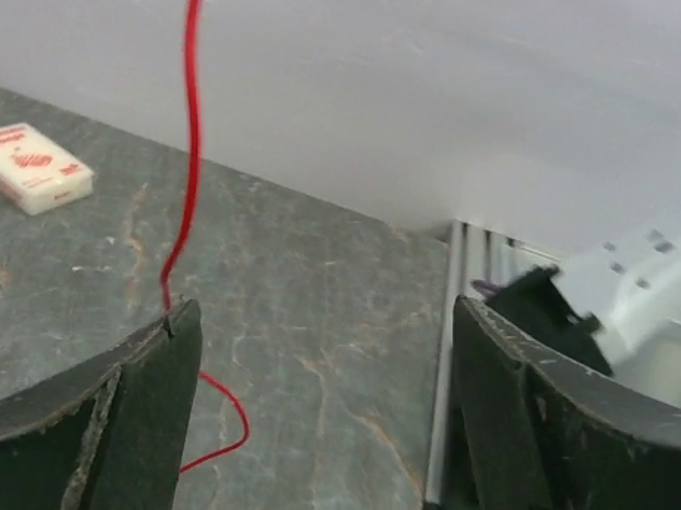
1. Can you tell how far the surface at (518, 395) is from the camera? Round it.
10 cm
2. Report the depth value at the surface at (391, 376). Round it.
49 cm
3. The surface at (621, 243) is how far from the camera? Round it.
37 cm
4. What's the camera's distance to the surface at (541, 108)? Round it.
61 cm
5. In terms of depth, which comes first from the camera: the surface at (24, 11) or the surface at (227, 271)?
the surface at (227, 271)
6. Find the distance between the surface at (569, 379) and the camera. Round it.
9 cm
